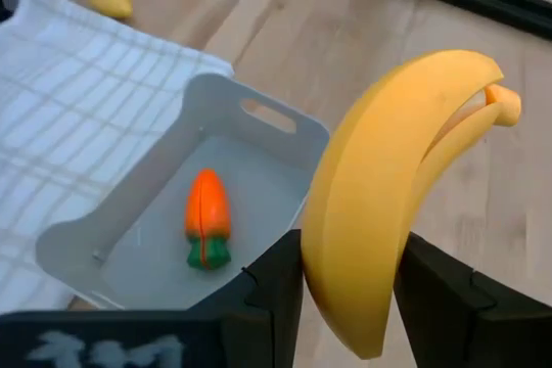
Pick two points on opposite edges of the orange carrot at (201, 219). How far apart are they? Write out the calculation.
Real span ≈ 3.5 cm
Edge pixels: (185, 219), (229, 219)
Span in pixels = 229 - 185 = 44 px
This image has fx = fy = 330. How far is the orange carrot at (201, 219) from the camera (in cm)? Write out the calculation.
Distance from the camera = focal length × real span / span in pixels = 330 × 3.5 / 44 = 26.2 cm
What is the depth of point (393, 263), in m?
0.079
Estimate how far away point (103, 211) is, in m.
0.246
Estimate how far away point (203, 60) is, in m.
0.368
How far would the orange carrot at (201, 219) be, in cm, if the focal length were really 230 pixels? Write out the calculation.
Distance from the camera = focal length × real span / span in pixels = 230 × 3.5 / 44 = 18.3 cm
